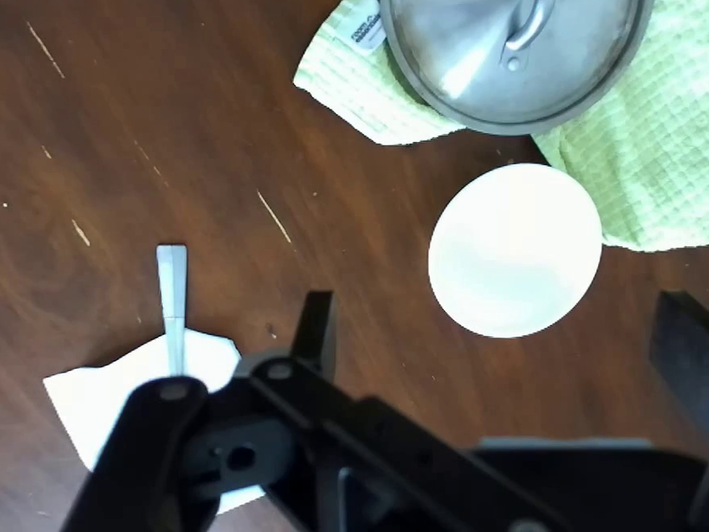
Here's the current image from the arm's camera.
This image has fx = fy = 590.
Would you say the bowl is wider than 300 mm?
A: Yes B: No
B
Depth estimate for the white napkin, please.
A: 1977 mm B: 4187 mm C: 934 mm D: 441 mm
D
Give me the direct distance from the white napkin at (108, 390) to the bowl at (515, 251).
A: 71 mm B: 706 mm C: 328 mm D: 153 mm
C
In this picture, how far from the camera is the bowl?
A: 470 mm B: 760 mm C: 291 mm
A
